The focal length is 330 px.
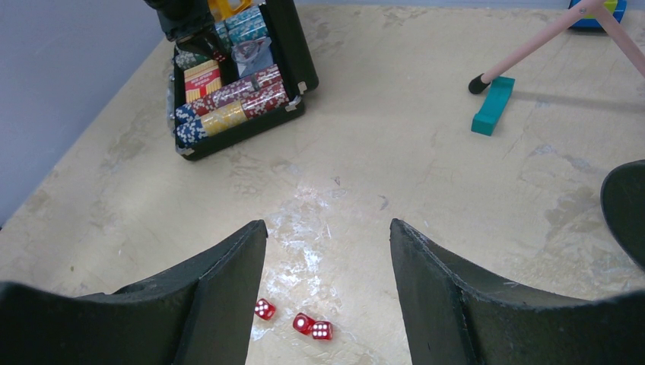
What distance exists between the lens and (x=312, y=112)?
19.91 inches

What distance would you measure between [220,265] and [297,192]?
35.4 centimetres

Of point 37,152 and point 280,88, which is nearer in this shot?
point 280,88

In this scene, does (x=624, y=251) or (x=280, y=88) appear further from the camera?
(x=280, y=88)

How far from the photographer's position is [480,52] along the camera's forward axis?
1.553ft

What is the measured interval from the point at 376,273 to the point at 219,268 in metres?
0.296

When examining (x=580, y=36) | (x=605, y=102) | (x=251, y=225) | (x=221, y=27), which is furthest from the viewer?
(x=221, y=27)

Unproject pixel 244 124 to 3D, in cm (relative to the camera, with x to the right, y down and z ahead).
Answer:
(-12.6, -9.4, 49.5)

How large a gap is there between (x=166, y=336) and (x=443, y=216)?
1.157 feet

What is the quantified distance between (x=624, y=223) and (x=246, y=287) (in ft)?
1.134

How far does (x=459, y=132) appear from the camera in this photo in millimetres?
419

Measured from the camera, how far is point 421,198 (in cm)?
39.0

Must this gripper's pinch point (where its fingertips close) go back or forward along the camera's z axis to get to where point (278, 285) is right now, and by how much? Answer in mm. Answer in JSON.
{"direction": "forward", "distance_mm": 240}

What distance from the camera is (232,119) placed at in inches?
19.34

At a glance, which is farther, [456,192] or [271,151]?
[271,151]

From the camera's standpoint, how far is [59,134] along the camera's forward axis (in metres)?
0.664

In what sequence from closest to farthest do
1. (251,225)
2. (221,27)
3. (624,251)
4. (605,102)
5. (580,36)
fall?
(251,225) → (624,251) → (605,102) → (580,36) → (221,27)

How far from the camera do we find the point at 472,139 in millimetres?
409

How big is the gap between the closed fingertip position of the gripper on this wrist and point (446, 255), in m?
0.061

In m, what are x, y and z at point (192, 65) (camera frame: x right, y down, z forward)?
(-0.248, -0.223, 0.600)

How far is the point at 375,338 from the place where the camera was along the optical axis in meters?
0.332

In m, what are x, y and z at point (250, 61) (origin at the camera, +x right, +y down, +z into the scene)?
(-0.129, -0.208, 0.542)

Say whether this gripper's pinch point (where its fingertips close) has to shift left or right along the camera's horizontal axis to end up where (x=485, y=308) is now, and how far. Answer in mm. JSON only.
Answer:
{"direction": "right", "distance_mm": 31}

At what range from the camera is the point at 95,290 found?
458mm

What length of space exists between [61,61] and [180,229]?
1.529 ft

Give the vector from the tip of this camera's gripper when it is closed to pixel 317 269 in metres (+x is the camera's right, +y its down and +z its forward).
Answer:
(-0.011, 0.069, 0.235)
